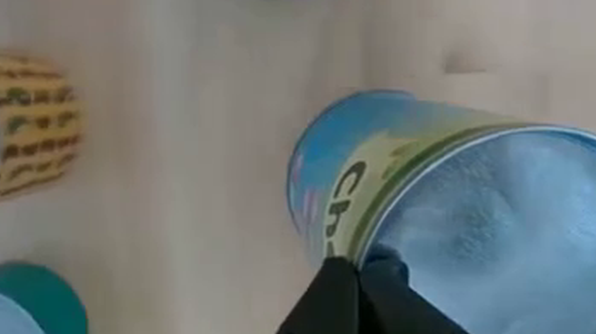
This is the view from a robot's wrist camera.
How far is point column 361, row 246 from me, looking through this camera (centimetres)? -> approx. 10.6 cm
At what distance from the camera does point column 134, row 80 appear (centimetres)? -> approx. 23.6 cm
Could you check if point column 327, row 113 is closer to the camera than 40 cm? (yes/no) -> yes
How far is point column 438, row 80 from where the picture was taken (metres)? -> approx. 0.262 m
